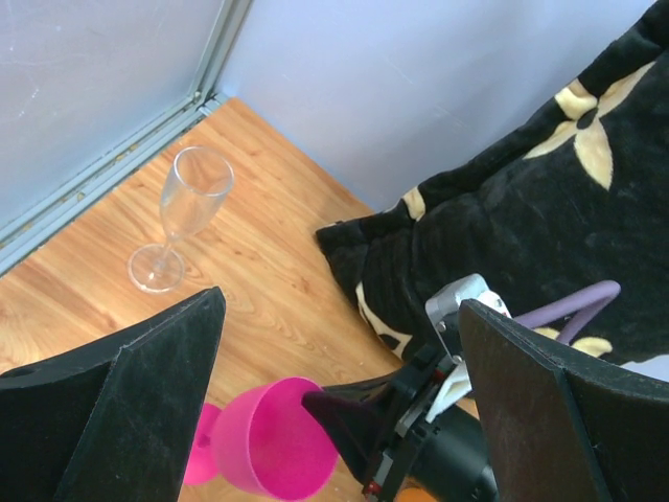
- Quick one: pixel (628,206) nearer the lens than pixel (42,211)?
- yes
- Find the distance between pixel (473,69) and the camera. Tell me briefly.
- Looks like 57.0 cm.
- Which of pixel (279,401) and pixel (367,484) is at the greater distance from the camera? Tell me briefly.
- Pixel (279,401), I'd say.
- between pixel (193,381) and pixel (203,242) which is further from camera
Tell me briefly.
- Probably pixel (203,242).
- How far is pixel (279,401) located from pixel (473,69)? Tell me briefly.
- Somewhere around 50.7 cm.
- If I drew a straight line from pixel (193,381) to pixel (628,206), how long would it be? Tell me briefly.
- It comes to 41.3 cm.
